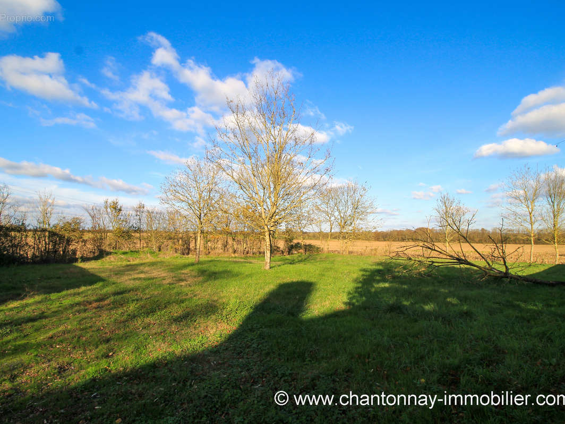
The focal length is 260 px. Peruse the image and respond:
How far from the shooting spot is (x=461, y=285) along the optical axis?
990 centimetres

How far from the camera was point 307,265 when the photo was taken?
52.1ft

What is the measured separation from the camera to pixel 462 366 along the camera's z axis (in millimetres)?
3928

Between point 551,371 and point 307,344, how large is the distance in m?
3.56

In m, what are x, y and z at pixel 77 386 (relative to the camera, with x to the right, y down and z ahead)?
(-3.03, 2.58, 3.78)

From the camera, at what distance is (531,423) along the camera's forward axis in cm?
277

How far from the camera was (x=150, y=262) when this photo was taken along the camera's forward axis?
18346 mm

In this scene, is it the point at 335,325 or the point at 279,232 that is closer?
the point at 335,325

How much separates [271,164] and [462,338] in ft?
37.6

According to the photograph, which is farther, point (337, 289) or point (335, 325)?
point (337, 289)

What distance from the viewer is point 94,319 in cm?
663

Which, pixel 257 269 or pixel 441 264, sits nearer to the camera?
pixel 441 264

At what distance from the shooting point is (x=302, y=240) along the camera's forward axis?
29.7 metres

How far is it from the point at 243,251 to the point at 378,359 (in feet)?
78.4

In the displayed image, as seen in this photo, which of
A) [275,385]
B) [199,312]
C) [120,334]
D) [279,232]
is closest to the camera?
[275,385]

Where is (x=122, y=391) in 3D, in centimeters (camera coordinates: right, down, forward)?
(-228, 257, 365)

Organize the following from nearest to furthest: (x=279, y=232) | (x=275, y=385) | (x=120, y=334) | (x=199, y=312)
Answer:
(x=275, y=385) → (x=120, y=334) → (x=199, y=312) → (x=279, y=232)

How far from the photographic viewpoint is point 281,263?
18290 millimetres

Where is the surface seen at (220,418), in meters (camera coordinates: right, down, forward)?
(-0.77, 2.54, 3.15)

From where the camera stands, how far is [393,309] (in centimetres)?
692

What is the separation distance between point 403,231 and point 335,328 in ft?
104

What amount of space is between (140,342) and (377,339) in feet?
15.7

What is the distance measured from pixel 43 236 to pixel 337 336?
21350mm
